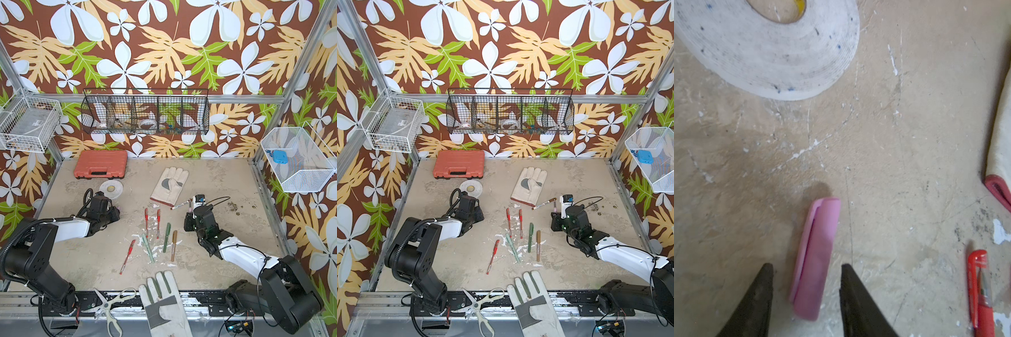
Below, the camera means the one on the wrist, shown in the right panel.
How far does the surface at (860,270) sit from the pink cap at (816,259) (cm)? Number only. 4
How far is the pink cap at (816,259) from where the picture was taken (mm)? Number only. 97
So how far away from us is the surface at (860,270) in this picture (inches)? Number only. 5
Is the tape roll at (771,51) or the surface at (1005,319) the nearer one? tape roll at (771,51)
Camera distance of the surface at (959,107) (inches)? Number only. 8
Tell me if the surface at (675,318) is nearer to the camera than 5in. Yes
